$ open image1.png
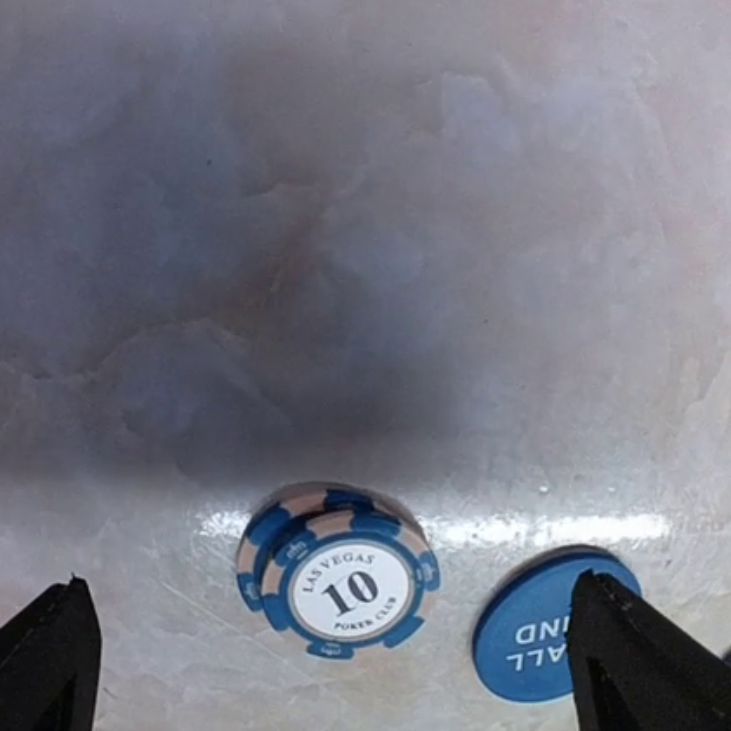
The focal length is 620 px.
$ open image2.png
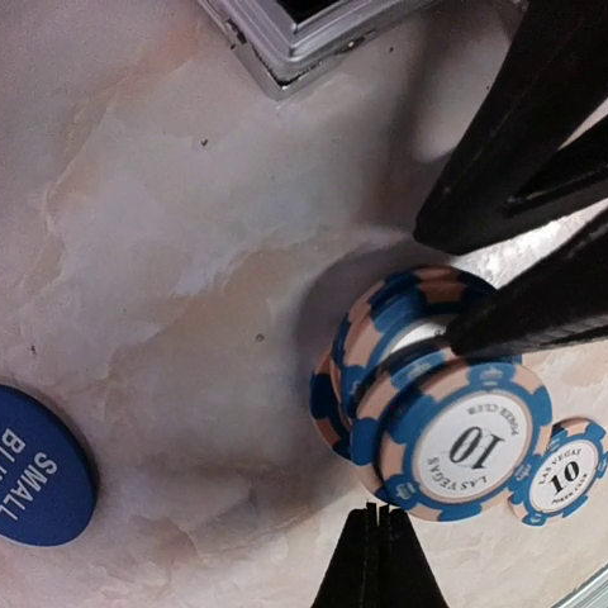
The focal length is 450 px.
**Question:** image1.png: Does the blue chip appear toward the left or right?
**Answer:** right

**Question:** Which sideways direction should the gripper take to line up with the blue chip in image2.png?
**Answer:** right

